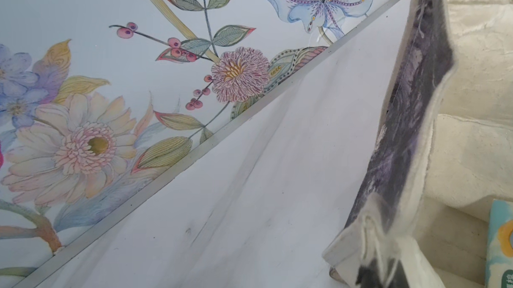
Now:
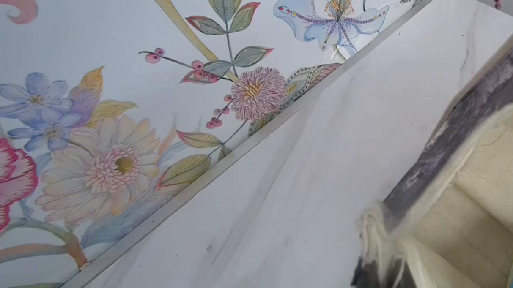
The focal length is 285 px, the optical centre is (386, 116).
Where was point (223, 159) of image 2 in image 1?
[204, 142]
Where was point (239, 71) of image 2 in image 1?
[219, 50]
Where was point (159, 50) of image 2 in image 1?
[132, 25]
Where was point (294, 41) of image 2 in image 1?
[277, 21]
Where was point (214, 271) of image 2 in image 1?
[193, 253]
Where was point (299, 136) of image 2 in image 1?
[282, 118]
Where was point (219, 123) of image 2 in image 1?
[199, 104]
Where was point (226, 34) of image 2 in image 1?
[204, 11]
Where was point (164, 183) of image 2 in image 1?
[142, 165]
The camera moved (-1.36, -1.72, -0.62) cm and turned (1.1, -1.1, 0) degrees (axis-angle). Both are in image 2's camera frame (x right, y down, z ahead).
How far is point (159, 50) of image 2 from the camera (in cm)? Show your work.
Same point in image 1: (132, 25)
Lens distortion: small, but non-square pixels can throw off triangulation
Depth ≈ 32.2 cm
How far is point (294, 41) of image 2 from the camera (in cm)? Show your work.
Same point in image 1: (277, 21)
Lens distortion: small, but non-square pixels can throw off triangulation
Depth ≈ 45.1 cm
